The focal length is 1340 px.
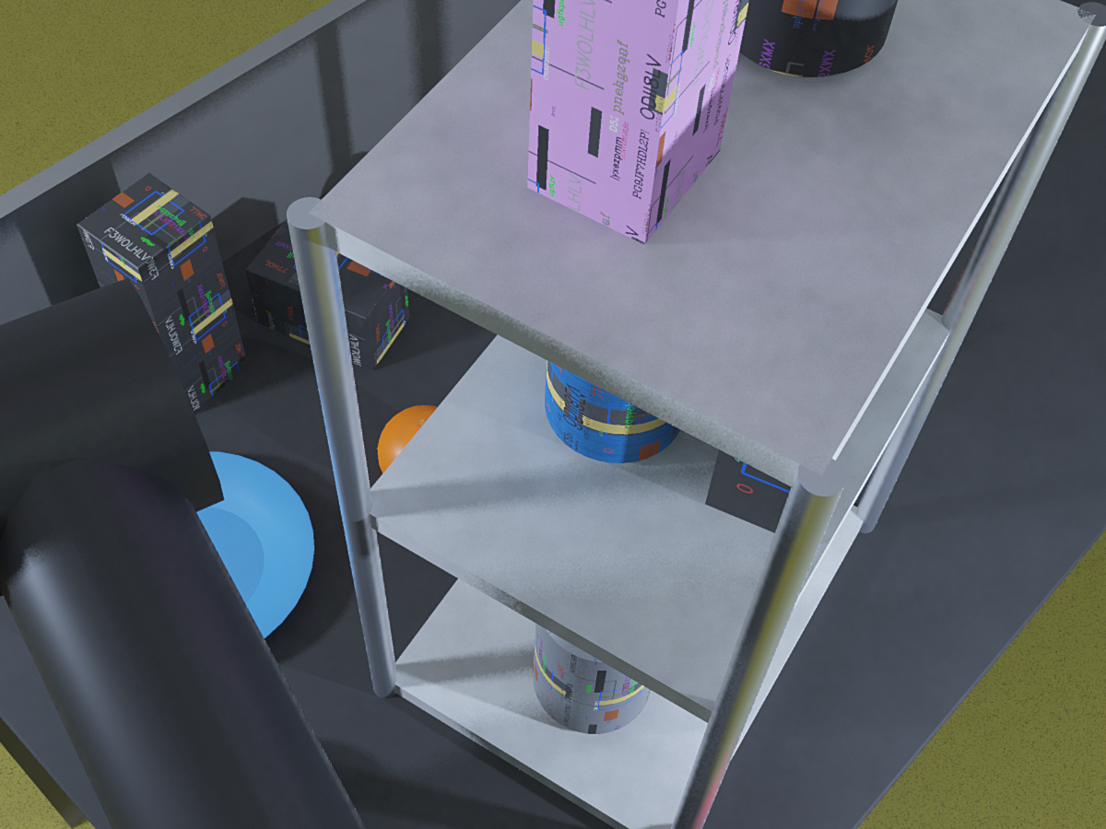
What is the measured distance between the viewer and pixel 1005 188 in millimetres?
787

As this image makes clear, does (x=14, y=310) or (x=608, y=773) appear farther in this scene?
(x=14, y=310)

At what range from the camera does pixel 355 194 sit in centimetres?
59.8

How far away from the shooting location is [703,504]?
2.657ft

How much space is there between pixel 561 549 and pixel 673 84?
1.127 ft

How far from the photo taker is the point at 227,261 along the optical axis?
125.7 centimetres

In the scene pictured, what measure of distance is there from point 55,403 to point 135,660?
10.6 centimetres

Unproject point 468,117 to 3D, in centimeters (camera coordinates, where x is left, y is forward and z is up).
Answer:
(4.0, 62.9, 13.9)

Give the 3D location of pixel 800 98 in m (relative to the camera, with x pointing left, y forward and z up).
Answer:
(-0.119, 0.645, 0.152)

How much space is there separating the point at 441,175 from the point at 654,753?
0.53 metres

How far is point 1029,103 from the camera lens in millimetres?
649

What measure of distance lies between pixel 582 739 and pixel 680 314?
1.666 feet

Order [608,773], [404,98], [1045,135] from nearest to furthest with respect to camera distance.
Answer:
[1045,135]
[608,773]
[404,98]

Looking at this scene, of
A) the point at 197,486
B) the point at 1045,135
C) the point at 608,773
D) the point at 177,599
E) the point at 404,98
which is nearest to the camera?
the point at 177,599

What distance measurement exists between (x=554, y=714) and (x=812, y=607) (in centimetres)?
22.7

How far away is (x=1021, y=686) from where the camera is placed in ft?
6.19

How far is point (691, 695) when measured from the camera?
74.0 cm

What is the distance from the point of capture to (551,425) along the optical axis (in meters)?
0.83

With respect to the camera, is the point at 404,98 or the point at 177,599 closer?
the point at 177,599

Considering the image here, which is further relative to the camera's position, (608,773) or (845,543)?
(845,543)

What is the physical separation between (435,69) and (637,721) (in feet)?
2.23

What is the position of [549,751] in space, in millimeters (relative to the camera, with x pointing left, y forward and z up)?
(2, 982, -247)

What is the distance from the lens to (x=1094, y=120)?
4.627 ft
